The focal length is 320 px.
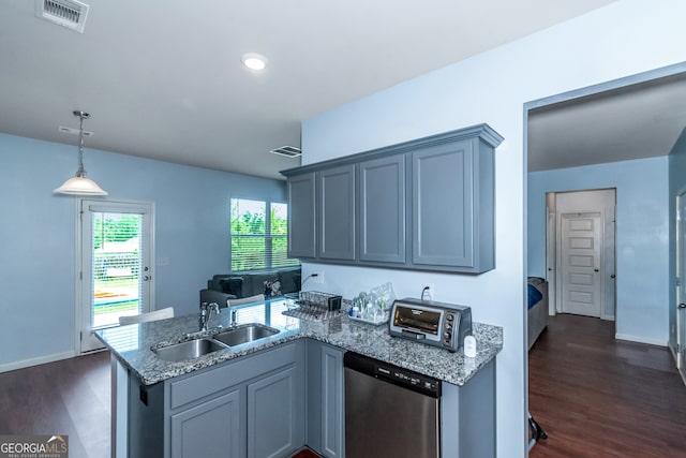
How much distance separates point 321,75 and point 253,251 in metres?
4.60

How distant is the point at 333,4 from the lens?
1678 millimetres

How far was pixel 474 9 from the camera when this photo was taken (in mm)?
1716

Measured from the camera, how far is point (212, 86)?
2.57 meters

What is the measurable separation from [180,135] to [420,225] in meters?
3.17

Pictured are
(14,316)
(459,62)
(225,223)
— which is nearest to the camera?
(459,62)

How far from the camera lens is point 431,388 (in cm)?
157

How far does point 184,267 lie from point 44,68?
3.57m

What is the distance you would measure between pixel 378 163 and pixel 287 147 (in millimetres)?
2435

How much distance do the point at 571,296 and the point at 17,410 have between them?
27.4 ft

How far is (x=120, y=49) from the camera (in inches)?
80.8

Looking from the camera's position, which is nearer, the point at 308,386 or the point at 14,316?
the point at 308,386

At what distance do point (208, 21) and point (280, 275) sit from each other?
4.52 m

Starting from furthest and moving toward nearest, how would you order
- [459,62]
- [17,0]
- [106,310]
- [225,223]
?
[225,223] > [106,310] > [459,62] > [17,0]

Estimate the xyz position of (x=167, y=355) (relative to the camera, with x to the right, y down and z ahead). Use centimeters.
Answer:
(-111, 80, 205)

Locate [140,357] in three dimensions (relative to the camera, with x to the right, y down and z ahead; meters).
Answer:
(-1.11, 0.70, 1.77)

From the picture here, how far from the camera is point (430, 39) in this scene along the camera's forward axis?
1980 mm

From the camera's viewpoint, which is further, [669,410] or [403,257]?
[669,410]

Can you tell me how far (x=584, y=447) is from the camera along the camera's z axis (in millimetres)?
2406

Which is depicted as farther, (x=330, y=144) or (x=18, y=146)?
(x=18, y=146)

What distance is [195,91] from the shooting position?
2662 millimetres

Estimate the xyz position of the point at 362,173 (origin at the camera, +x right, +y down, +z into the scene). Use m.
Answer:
(0.15, -0.42, 2.42)

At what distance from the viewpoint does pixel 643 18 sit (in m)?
1.60
